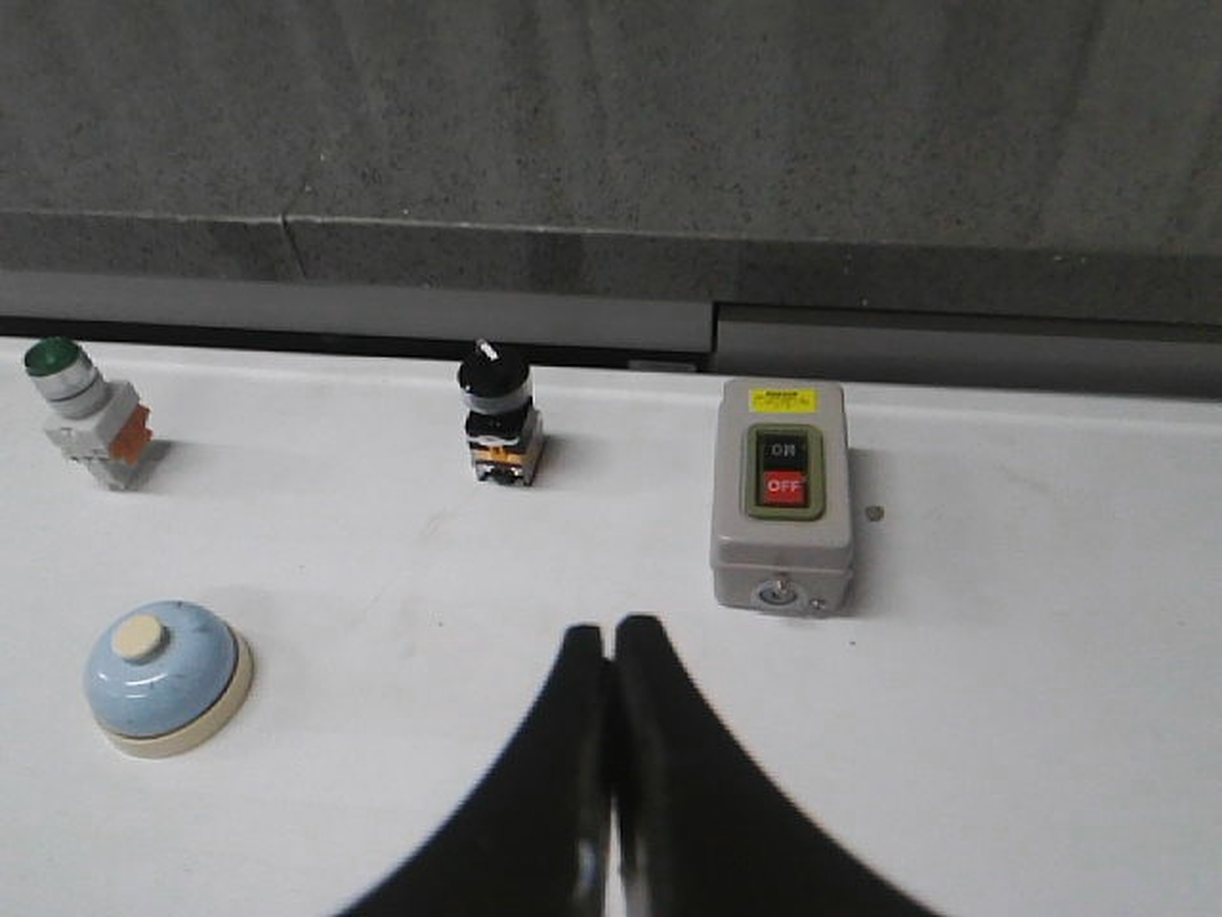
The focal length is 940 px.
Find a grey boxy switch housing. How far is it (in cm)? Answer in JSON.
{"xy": [783, 516], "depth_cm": 38.7}
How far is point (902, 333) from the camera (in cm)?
49.5
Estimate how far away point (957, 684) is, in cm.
38.7
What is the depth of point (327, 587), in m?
0.442
